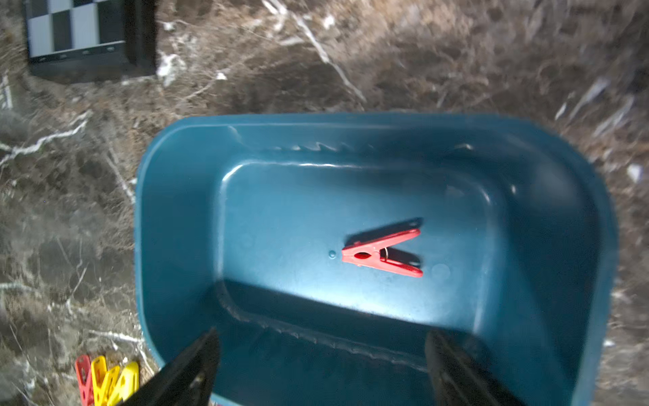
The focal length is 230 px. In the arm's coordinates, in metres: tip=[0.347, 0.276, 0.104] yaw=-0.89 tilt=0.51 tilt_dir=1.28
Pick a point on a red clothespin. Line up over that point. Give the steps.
Red clothespin: at (359, 254)
Where the gripper would land: (355, 273)
Gap right in the image ≈ 0.003 m
Gap up in the image ≈ 0.015 m
Image right, in the arm's axes = (cos(yaw), sin(yaw)) = (cos(-0.89), sin(-0.89)) = (0.629, -0.777)
Image up, in the arm's axes = (-sin(yaw), cos(yaw)) = (0.777, 0.629)
Move = gap right × image right + gap up × image up = 0.003 × (0.629, -0.777) + 0.015 × (0.777, 0.629) = (0.014, 0.007) m
Goal = tip + move = (0.347, 0.276) + (0.014, 0.007) = (0.361, 0.283) m
Distance to move = √(0.014² + 0.007²) = 0.016 m
Already lined up (within 0.02 m)? 0.016 < 0.02, so yes
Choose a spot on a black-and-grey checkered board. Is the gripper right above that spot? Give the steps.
Black-and-grey checkered board: at (66, 24)
Where the gripper would land: (355, 273)
Gap right in the image ≈ -0.262 m
Gap up in the image ≈ 0.201 m
Image right, in the arm's axes = (cos(yaw), sin(yaw)) = (cos(-0.89), sin(-0.89)) = (0.629, -0.777)
Image up, in the arm's axes = (-sin(yaw), cos(yaw)) = (0.777, 0.629)
Move = gap right × image right + gap up × image up = -0.262 × (0.629, -0.777) + 0.201 × (0.777, 0.629) = (-0.009, 0.330) m
Goal = tip + move = (0.347, 0.276) + (-0.009, 0.330) = (0.338, 0.606) m
Distance to move = √((-0.009)² + 0.330²) = 0.330 m
Lined up (within 0.02 m)? 0.330 ≥ 0.02, so no
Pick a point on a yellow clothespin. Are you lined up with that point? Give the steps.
Yellow clothespin: at (127, 385)
Where the gripper would land: (355, 273)
Gap right in the image ≈ -0.250 m
Gap up in the image ≈ -0.141 m
Image right, in the arm's axes = (cos(yaw), sin(yaw)) = (cos(-0.89), sin(-0.89)) = (0.629, -0.777)
Image up, in the arm's axes = (-sin(yaw), cos(yaw)) = (0.777, 0.629)
Move = gap right × image right + gap up × image up = -0.250 × (0.629, -0.777) + (-0.141) × (0.777, 0.629) = (-0.267, 0.106) m
Goal = tip + move = (0.347, 0.276) + (-0.267, 0.106) = (0.080, 0.382) m
Distance to move = √((-0.267)² + 0.106²) = 0.287 m
Lined up (within 0.02 m)? 0.287 ≥ 0.02, so no
